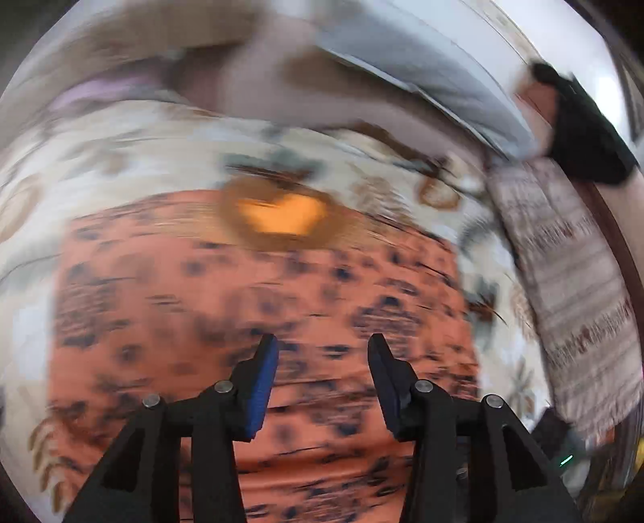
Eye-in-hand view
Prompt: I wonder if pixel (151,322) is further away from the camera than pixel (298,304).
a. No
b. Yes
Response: a

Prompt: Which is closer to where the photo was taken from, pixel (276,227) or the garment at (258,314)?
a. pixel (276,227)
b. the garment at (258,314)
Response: b

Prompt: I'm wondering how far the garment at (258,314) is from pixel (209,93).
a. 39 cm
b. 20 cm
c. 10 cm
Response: a

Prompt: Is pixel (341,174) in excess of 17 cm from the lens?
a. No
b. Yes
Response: b

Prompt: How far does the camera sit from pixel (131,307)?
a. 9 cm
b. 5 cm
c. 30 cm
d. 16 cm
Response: d

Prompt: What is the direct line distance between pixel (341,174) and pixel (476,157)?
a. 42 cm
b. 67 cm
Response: a

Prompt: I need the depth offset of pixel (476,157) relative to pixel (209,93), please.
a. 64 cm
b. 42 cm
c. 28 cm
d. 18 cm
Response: d

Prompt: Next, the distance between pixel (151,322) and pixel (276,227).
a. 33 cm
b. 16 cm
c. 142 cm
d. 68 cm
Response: b

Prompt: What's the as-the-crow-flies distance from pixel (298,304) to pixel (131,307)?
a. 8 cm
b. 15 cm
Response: b

